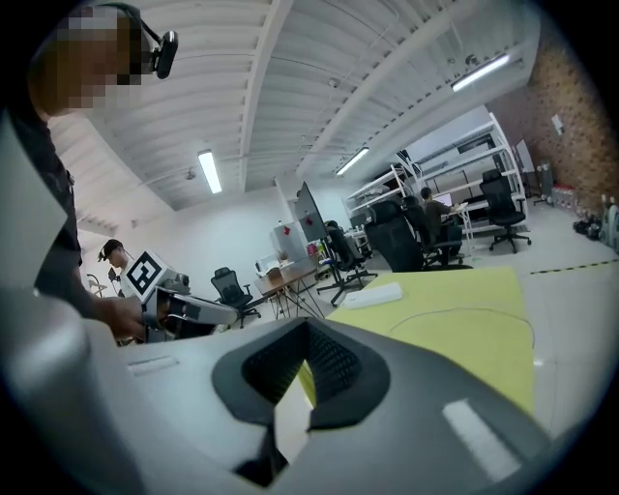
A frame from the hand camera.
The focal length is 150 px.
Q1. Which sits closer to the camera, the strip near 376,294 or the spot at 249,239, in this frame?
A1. From the camera's viewpoint, the closer of the strip near 376,294 and the spot at 249,239 is the strip near 376,294.

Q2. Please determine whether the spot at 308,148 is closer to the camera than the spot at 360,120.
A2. no

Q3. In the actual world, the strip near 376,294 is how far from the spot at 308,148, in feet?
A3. The strip near 376,294 and the spot at 308,148 sit about 10.8 ft from each other.

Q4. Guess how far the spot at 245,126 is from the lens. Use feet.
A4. Measured from the camera, the spot at 245,126 is 4.9 ft away.

